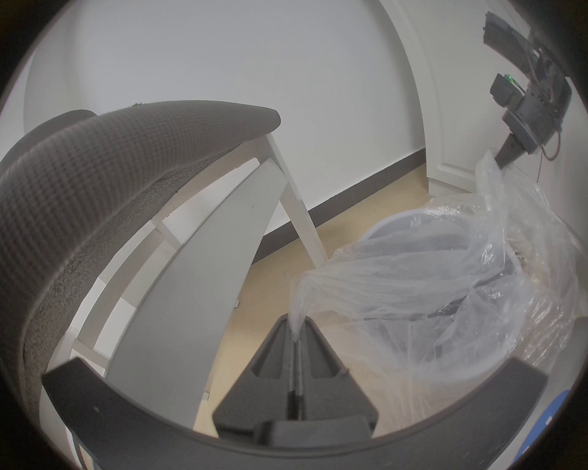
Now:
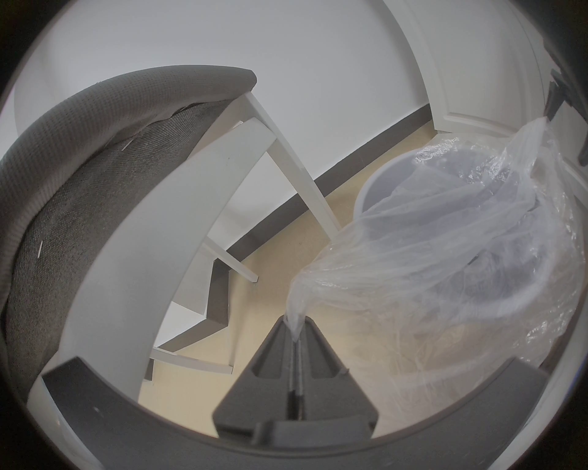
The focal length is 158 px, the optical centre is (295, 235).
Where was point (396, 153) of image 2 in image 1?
[387, 194]
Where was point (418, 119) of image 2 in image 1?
[412, 162]
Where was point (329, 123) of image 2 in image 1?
[328, 158]
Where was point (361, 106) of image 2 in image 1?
[360, 146]
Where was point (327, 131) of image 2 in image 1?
[325, 166]
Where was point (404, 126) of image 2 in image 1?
[398, 168]
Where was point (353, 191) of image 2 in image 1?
[342, 227]
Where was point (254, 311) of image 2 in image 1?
[231, 336]
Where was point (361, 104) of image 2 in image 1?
[361, 144]
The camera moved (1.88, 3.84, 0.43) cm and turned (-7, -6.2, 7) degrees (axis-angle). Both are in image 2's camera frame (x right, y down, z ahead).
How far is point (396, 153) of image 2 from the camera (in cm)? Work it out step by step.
Same point in image 1: (387, 194)
Lens distortion: too large to triangulate
Depth ≈ 57.6 cm
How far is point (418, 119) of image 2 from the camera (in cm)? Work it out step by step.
Same point in image 1: (412, 162)
Lens distortion: too large to triangulate
Depth ≈ 54.9 cm
